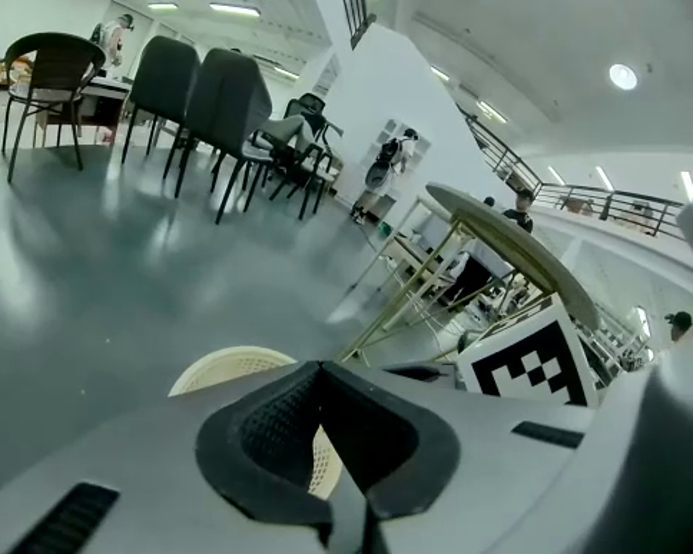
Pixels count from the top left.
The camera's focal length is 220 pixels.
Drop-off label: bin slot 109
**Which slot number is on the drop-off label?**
Slot 109

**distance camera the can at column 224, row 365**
Roughly 0.33 meters.

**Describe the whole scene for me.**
Wide-angle, tilted view of a large white room with a grey-green floor, with dark gripper jaws in the foreground above a cream-colored basket. Dark chairs stand at upper left, and a round table with thin legs is on the right near a white box with a black-and-white marker. Several people are in the background, and a railed upper level is visible at upper right.

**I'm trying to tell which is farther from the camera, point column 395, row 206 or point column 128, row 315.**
Point column 395, row 206.

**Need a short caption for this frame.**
Gripper view of a busy indoor workspace

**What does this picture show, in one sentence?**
A gripper-mounted camera looks out over a bright indoor space with chairs, a round table, a fiducial-style marker box and a few people in the background.

